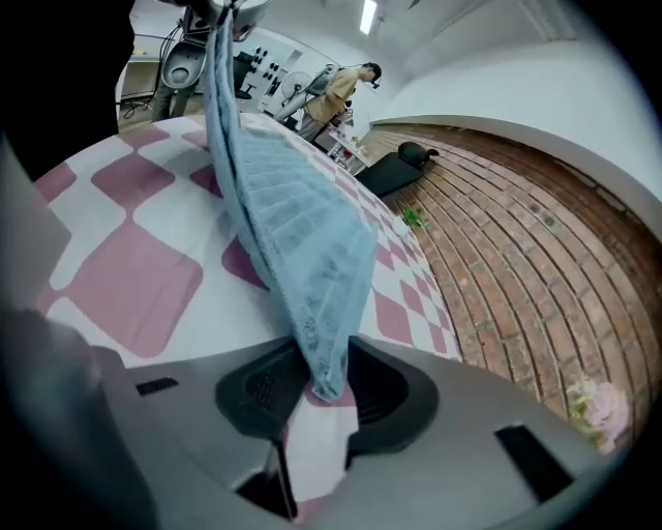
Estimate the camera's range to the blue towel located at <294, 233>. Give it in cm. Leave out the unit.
15.9
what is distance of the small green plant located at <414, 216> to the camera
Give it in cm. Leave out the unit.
44.8
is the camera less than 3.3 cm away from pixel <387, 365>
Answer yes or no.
no
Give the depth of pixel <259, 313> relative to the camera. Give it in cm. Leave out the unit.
10.2
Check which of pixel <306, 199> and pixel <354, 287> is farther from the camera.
pixel <306, 199>
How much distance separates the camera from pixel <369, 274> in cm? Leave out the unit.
21.2
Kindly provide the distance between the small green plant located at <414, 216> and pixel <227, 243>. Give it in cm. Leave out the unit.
49.6
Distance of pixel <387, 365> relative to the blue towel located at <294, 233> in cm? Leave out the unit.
14.0
